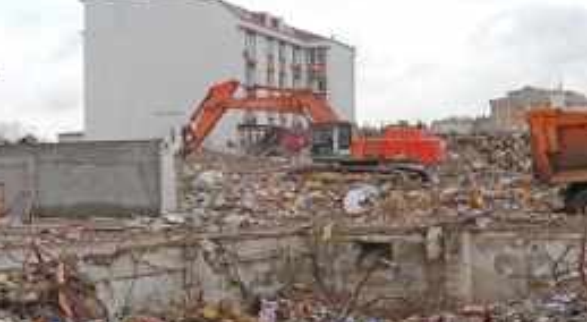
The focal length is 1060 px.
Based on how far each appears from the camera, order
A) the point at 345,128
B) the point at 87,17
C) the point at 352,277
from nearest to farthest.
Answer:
the point at 352,277
the point at 345,128
the point at 87,17

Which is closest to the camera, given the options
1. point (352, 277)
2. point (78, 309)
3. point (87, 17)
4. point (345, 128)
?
point (78, 309)

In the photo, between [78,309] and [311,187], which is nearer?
[78,309]

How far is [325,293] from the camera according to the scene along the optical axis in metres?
16.2

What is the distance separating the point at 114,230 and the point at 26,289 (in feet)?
23.5

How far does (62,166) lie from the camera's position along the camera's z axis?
68.2 feet

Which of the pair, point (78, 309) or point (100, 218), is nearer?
point (78, 309)

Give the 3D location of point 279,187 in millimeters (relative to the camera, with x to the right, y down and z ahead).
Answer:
(-273, 552, 22402)

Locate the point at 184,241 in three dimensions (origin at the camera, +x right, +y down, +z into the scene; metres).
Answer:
(-1.45, 1.08, 14.34)

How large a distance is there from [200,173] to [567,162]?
9.60 meters

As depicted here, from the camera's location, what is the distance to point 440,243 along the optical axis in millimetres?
15228

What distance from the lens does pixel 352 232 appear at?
16.2 metres

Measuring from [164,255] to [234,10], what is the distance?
36236mm

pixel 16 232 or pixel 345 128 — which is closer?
pixel 16 232

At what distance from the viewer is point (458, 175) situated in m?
25.0

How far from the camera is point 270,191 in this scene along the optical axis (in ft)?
71.5

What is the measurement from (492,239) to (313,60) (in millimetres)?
45098

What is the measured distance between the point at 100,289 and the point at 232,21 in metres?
37.0

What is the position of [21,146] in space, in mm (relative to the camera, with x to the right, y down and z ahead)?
(-5283, -285, 21170)

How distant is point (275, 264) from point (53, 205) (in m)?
6.80

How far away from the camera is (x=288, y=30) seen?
56.9 meters

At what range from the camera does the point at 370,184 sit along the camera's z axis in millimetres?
22454

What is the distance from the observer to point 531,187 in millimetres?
22523
